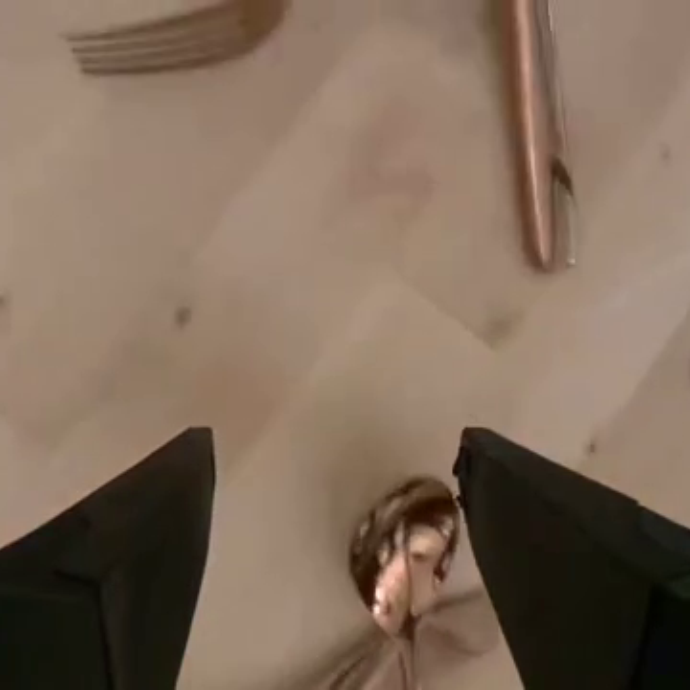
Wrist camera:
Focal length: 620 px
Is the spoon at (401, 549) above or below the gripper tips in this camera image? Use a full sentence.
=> The spoon at (401, 549) appears below the gripper tips in the camera image.
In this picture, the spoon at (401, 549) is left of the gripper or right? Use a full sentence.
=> Horizontally, the spoon at (401, 549) is offset from the gripper to the right.
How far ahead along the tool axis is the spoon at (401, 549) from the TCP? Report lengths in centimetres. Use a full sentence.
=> The along-axis distance from the fingertips to the spoon at (401, 549) works out to 6 centimetres.
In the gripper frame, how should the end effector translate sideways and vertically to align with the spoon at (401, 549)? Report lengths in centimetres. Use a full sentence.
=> The in-plane displacement from the gripper axis to the spoon at (401, 549) amounts to 2 centimetres to the right and 7 centimetres down.
